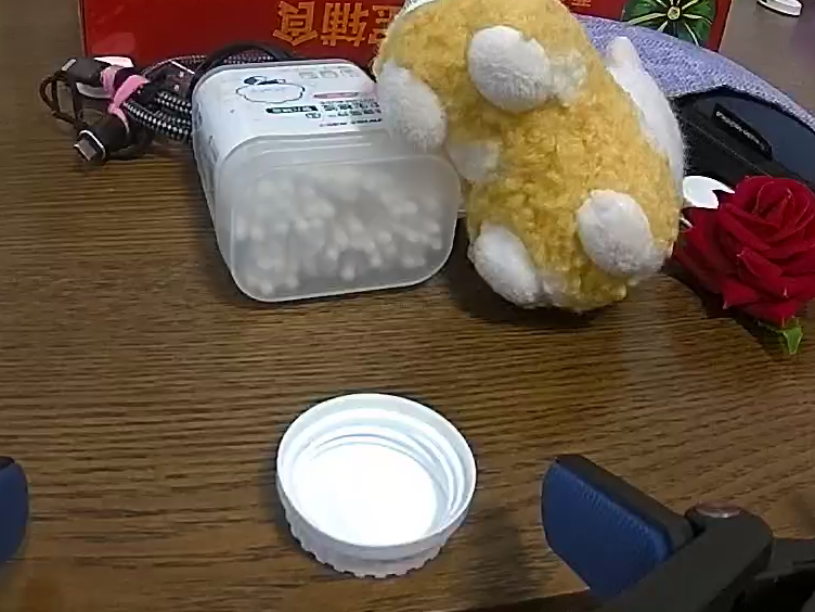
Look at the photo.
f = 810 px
The yellow plush toy, as compared with the white bottle cap seen at [374, 474], is found further to the right in the image.
The white bottle cap seen at [374, 474] is the target; the vertical direction the yellow plush toy needs to travel in the image is down.
